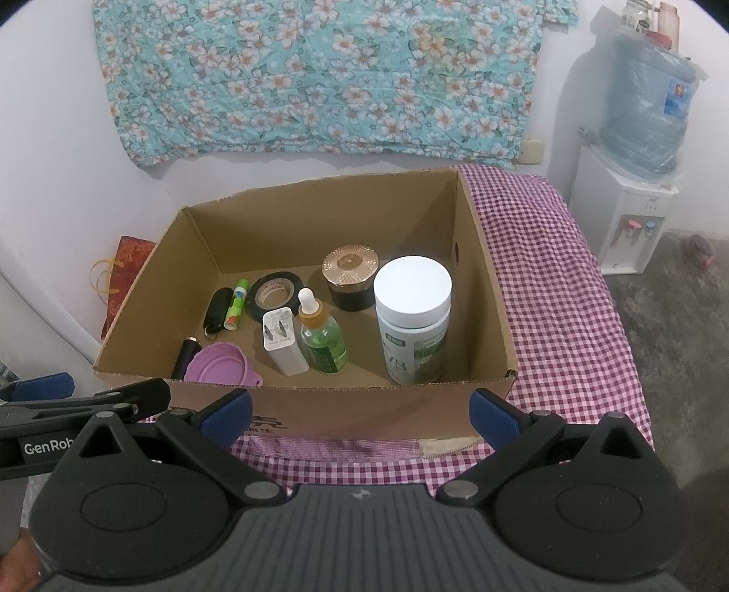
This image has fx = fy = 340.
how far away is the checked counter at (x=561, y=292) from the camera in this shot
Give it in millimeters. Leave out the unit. 330
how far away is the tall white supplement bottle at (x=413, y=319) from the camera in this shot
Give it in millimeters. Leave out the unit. 203
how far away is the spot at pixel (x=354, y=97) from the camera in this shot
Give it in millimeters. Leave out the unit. 762
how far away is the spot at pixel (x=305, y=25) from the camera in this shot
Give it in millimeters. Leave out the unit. 601
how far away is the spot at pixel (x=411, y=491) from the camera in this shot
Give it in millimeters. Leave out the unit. 56
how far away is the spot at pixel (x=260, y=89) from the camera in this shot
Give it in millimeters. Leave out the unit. 737
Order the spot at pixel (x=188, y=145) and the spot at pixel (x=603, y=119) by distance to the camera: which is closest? spot at pixel (x=603, y=119)
